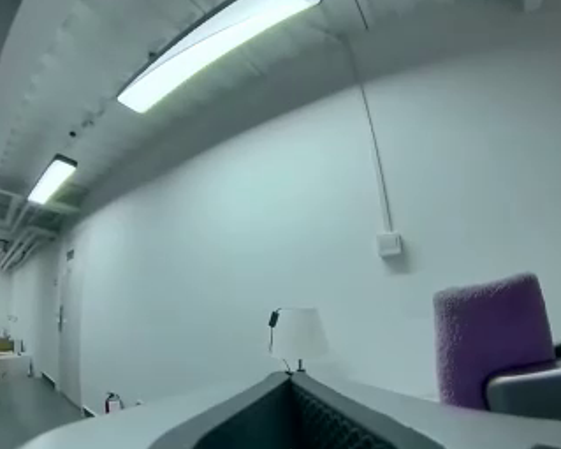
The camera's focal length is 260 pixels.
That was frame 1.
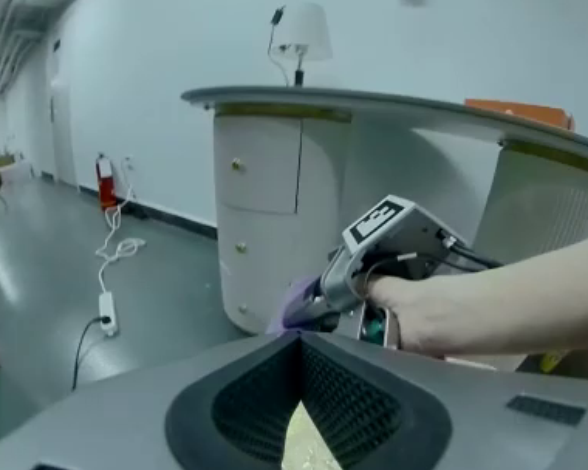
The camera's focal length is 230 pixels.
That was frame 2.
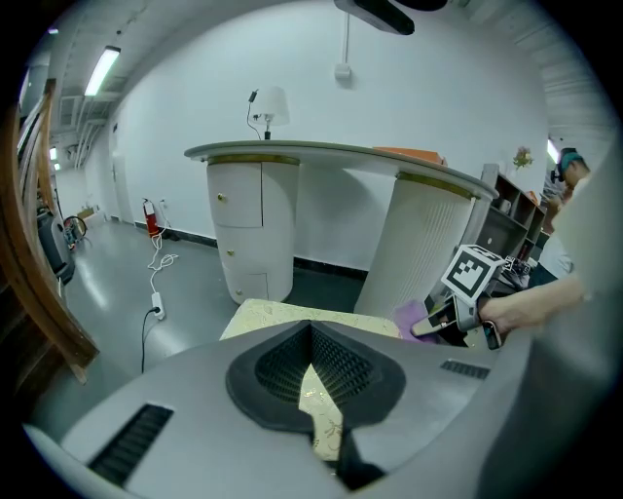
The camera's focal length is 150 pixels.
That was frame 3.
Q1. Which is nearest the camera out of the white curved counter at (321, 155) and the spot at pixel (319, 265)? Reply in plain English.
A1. The white curved counter at (321, 155) is in front.

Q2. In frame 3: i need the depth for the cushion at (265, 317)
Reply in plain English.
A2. The cushion at (265, 317) sits about 0.25 m away.

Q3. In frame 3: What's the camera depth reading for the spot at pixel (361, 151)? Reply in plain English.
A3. About 0.31 m from the camera.

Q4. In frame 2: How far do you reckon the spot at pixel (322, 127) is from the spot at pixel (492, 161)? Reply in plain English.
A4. Straight line: 0.68 m.

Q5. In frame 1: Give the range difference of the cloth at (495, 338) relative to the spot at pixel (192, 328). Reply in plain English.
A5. That's about -1.33 m.

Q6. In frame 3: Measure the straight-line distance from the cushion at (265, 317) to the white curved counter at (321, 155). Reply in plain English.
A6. They're about 0.42 m apart.

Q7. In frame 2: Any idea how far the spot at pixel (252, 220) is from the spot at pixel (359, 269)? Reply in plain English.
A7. That's roughly 0.42 m.

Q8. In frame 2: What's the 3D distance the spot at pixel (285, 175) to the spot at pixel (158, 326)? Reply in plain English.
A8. Roughly 0.71 m.

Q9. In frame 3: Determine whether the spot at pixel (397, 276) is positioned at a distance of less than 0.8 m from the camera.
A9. Yep.

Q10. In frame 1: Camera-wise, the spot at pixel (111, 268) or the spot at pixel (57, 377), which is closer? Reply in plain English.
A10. The spot at pixel (111, 268) is nearer the lens.

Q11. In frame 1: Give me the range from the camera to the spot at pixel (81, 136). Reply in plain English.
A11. The depth is 2.04 m.

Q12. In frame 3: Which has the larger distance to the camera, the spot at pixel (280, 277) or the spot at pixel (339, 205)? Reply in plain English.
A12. The more distant is the spot at pixel (339, 205).

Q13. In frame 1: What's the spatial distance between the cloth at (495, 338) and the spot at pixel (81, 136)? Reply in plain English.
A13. ~2.83 m

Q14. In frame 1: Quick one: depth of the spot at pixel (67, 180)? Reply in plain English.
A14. Roughly 2.67 m.

